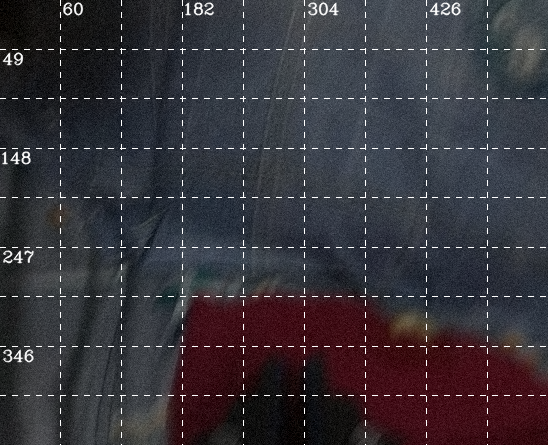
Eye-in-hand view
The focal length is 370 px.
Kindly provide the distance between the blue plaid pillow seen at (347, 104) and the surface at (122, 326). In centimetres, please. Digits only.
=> 28.8
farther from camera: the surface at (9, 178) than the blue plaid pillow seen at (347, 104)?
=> Nope.
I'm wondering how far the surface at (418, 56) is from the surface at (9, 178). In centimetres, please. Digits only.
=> 39.2
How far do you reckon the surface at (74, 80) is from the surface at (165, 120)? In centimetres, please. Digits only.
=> 9.9
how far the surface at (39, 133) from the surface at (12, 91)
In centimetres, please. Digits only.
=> 5.4
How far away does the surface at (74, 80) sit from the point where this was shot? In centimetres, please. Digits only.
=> 28.7
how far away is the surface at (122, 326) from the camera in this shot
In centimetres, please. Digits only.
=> 29.8
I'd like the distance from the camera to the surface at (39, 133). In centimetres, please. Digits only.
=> 29.4
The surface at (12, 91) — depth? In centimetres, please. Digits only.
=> 27.2
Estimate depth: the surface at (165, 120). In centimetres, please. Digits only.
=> 33.8
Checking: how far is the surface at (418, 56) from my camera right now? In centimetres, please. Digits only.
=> 32.4
